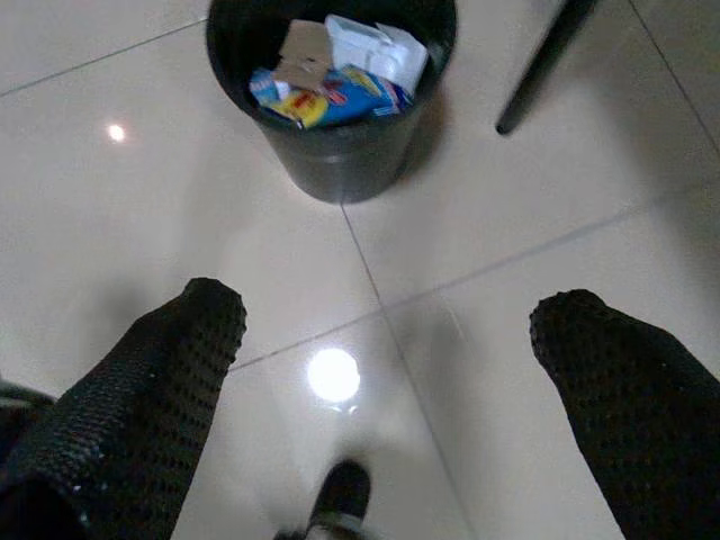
(1) How far off is the rubbish bin at pixel (339, 100) from the black table leg at pixel (545, 68)? Roughly is fine.
Solution: 268 mm
(2) Is the rubbish bin at pixel (339, 100) located more distant from the camera compared to the black table leg at pixel (545, 68)? Reply YES or NO.
Solution: NO
(3) Pixel (267, 491) is how far from the camera? Roughly is fine.
Solution: 624 mm
(4) How much is the distance from pixel (367, 107) to pixel (453, 137)? Roughly is fine.
Solution: 263 mm
(5) How much distance separates the camera from pixel (408, 447)? Roughly is fine.
Solution: 633 mm
(6) Of pixel (367, 107) and pixel (453, 137), which sits deeper in the scene?
Solution: Pixel (453, 137)
(7) From where this photo was taken, how far away is pixel (169, 39)? Roughly is fine.
Solution: 743 mm
